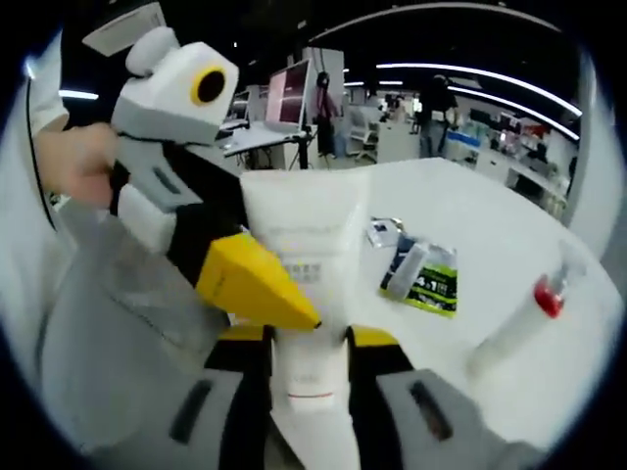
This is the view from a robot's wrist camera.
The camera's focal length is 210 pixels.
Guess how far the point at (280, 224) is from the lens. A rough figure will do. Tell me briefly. The point at (280, 224) sits about 0.09 m away.
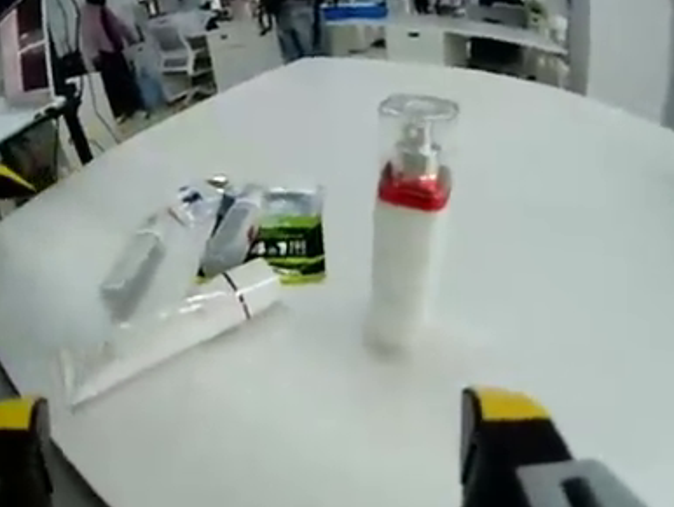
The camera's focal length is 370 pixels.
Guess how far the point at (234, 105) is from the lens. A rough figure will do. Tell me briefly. The point at (234, 105) sits about 0.72 m away.
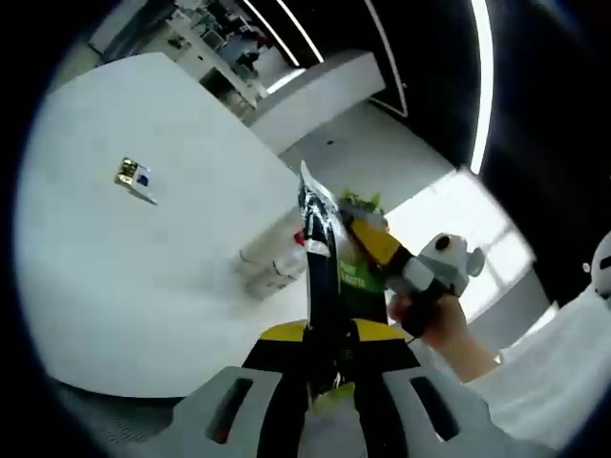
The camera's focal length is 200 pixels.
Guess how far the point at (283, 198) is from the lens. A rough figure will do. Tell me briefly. The point at (283, 198) sits about 0.83 m away.
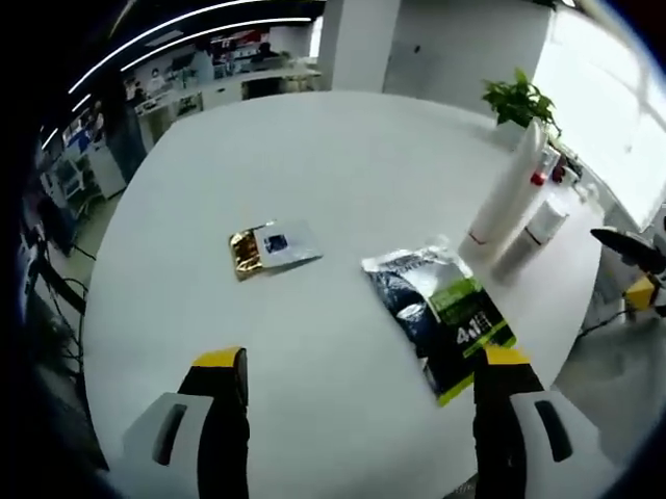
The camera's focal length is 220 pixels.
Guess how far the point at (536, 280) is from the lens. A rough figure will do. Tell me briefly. The point at (536, 280) sits about 0.25 m away.
